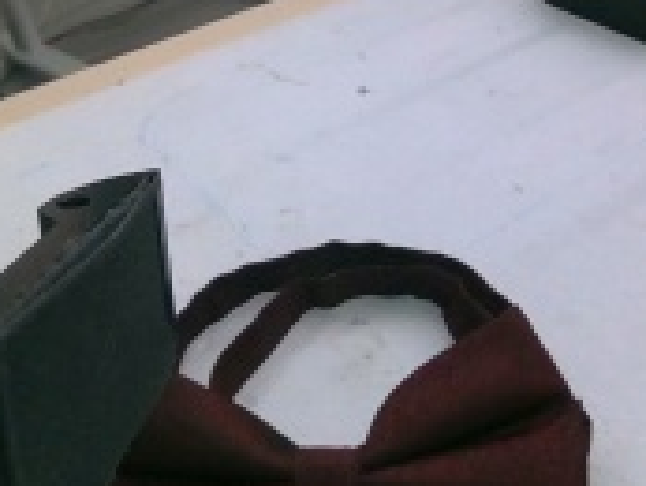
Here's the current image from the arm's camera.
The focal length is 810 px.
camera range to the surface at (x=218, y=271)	0.288m
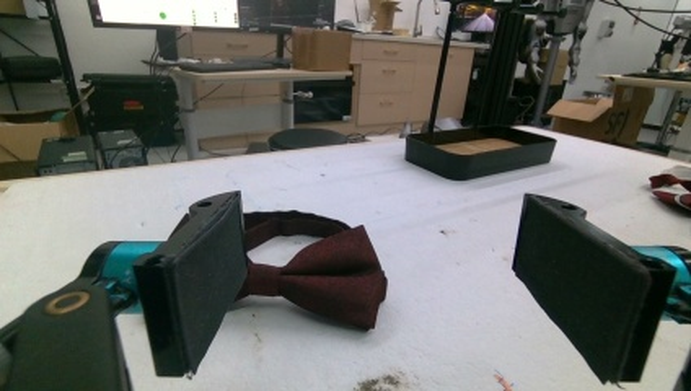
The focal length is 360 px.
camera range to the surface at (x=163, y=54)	1.570m
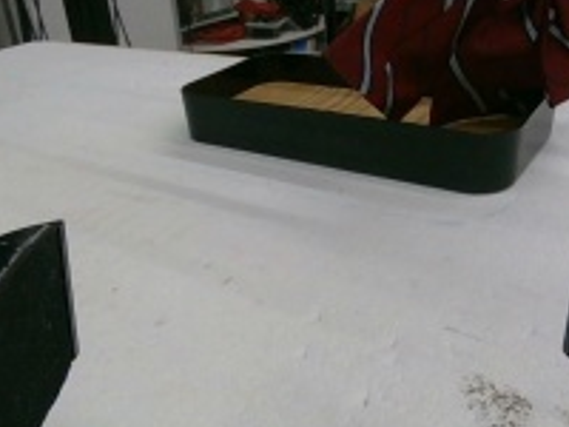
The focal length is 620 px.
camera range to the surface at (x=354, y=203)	0.288m
